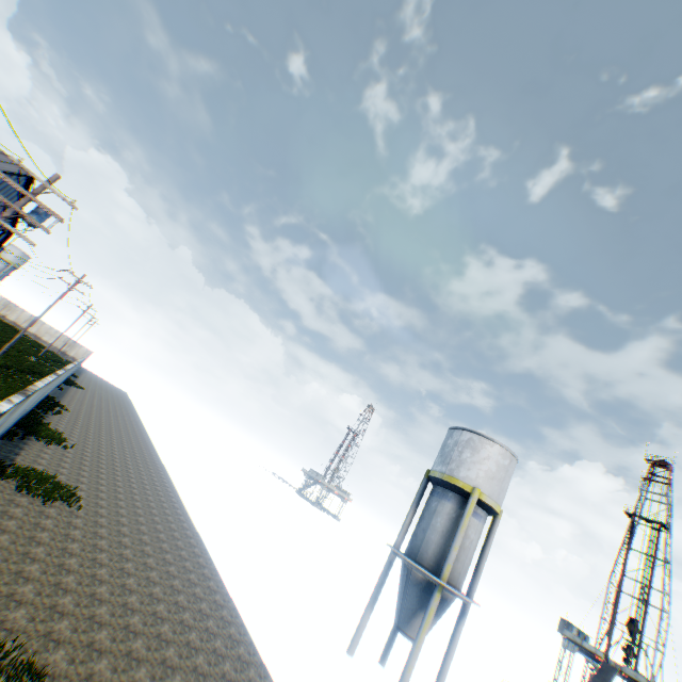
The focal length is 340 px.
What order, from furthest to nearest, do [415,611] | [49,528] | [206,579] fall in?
[415,611] > [206,579] > [49,528]

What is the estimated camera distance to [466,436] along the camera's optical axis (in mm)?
19594

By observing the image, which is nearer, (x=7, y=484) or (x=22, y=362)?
(x=7, y=484)

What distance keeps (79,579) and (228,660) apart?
523cm

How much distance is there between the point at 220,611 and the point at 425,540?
10.2 meters

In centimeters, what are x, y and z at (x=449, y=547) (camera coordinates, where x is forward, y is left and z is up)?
(1728, -548, -1045)

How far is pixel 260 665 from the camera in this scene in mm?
11531

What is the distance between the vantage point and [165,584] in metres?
12.7

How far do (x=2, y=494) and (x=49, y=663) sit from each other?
7.41 metres

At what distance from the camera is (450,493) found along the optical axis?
18562mm

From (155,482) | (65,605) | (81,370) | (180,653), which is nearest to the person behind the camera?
(65,605)

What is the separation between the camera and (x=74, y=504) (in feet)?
46.6

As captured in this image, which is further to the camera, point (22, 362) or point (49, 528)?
point (22, 362)

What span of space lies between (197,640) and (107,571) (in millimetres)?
3744

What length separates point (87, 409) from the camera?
34125 mm

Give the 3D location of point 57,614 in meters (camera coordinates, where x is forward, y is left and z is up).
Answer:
(8.47, 7.05, -6.79)

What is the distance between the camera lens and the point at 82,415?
3052cm

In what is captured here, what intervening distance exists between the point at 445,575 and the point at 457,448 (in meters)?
6.24

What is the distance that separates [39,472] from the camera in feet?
45.7

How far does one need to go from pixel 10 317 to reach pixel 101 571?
76042 millimetres

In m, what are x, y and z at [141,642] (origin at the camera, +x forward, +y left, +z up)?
(9.28, 5.44, -8.19)

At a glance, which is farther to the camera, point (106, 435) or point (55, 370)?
point (55, 370)

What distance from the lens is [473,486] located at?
18.0 meters
